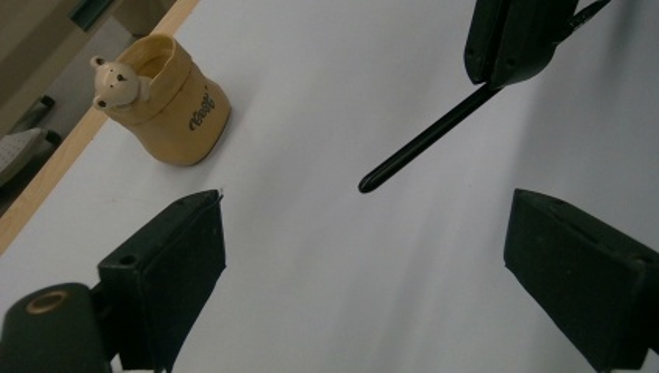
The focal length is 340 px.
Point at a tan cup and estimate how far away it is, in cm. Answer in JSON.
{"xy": [177, 120], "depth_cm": 26.3}
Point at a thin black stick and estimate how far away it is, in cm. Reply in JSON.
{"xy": [449, 120], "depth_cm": 12.3}
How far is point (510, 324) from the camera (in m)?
0.169
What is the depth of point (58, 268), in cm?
29.9
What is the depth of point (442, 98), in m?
0.246
